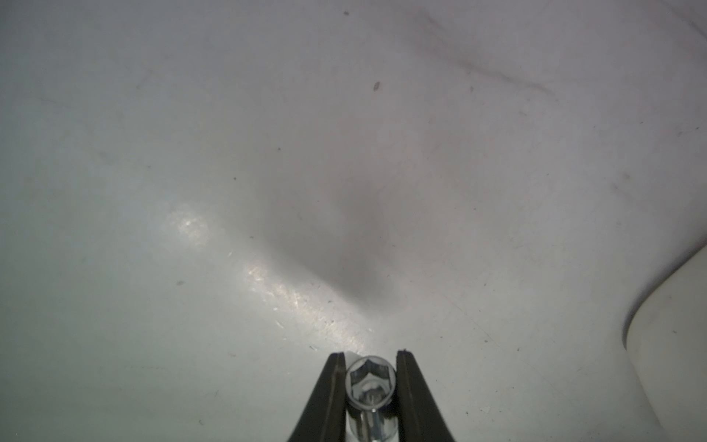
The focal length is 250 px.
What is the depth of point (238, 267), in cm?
10.5
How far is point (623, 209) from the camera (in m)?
0.140
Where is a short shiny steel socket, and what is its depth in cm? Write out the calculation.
Position in the image: (362, 399)
Edges: (347, 400), (393, 398)
Size in pixels = √((393 - 347)² + (400 - 398)²) = 46 px
Actual size ≈ 1.5 cm
Depth = focal length × actual size / size in pixels = 250 × 1.5 / 46 = 8.2 cm
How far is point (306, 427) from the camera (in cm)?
6.3
